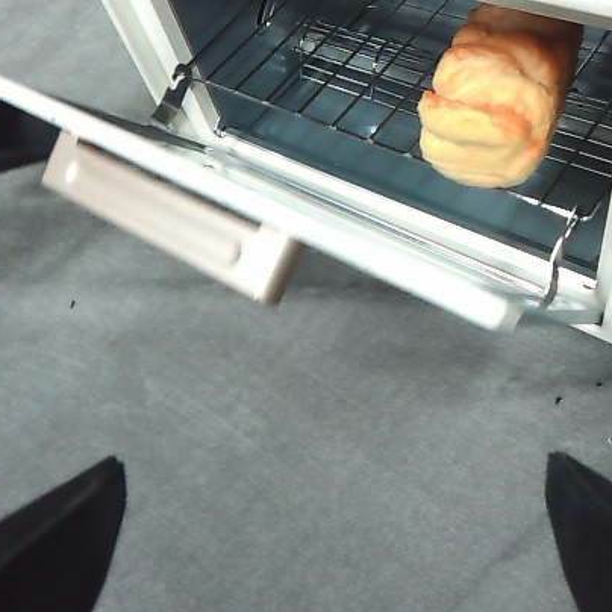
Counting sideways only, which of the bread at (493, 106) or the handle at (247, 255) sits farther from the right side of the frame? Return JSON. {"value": "the handle"}
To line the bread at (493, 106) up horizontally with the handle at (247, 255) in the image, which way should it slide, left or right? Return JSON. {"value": "left"}
